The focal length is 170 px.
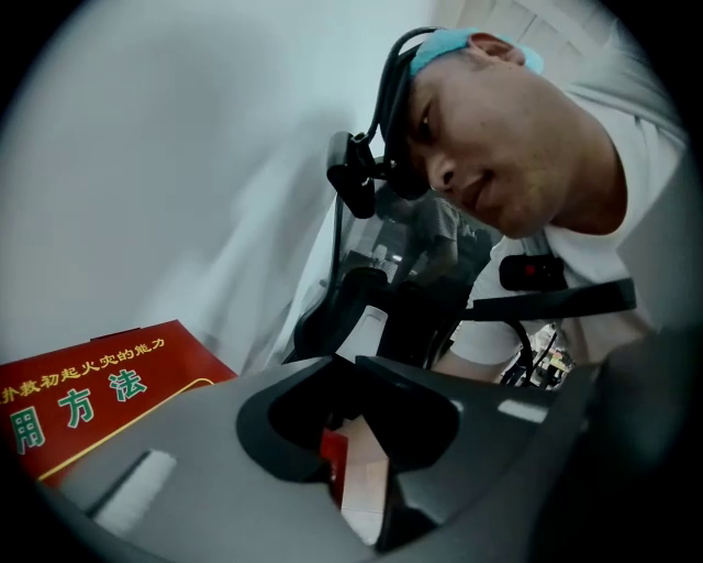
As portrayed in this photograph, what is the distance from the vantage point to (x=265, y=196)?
213 millimetres

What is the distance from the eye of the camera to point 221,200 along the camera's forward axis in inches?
5.91

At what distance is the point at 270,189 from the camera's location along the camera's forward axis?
217 millimetres

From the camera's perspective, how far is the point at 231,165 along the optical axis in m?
0.138

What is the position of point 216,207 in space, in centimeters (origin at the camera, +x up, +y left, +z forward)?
(8.4, 14.8, 14.9)

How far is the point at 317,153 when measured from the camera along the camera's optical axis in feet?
0.880

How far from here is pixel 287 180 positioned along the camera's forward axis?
0.785 feet

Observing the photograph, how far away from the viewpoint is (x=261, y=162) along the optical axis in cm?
17.5

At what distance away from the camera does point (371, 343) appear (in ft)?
1.156

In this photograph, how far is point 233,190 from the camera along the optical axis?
15.9 centimetres

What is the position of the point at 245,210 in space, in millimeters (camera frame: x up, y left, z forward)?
(96, 139, 192)

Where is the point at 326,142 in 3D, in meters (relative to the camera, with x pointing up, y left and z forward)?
(0.276, 0.044, 0.270)
